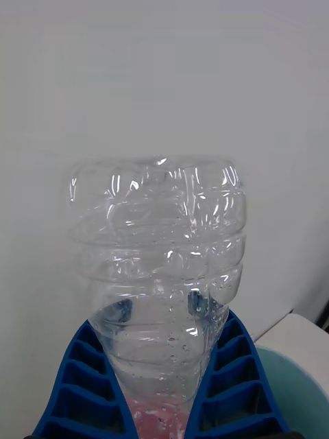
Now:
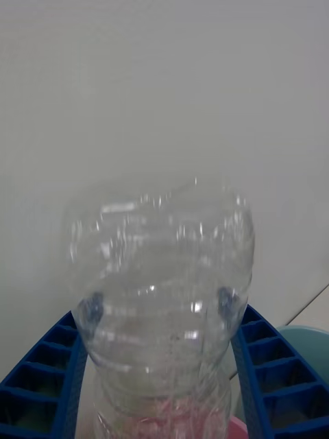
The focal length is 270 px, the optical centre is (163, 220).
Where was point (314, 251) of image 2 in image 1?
[273, 284]
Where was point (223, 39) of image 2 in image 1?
[213, 126]
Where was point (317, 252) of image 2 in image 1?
[276, 284]
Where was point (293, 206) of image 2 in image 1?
[257, 245]
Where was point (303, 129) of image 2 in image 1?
[268, 187]
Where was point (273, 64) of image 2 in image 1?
[248, 142]
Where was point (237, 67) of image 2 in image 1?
[221, 144]
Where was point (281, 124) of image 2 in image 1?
[251, 183]
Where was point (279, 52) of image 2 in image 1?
[252, 135]
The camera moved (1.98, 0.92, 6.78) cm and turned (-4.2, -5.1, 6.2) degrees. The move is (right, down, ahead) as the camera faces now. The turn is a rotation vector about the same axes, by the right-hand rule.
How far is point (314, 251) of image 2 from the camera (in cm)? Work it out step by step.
In image 1: (273, 284)
Lens distortion: small
With the camera's turn undone = (273, 284) rotated by (4.2, 5.1, -6.2) degrees = (306, 252)
Disparity in x = 306 − 314 = -8 px, too small to triangulate
Estimated depth ≈ 50.2 cm
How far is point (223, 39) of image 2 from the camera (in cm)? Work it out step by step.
In image 1: (213, 126)
Lens distortion: small
With the camera's turn undone = (213, 126) rotated by (4.2, 5.1, -6.2) degrees = (228, 95)
Disparity in y = 95 − 39 = 56 px
Pixels from centre = 95 − 220 = -125 px
Depth = (focal length × move down − pixels from centre × move ahead) ÷ disparity = (270 × 0.92 − (-125) × 6.78) ÷ 56 = (248.4 − (-847.5)) ÷ 56 = 1095.9 ÷ 56 = 19.6 cm
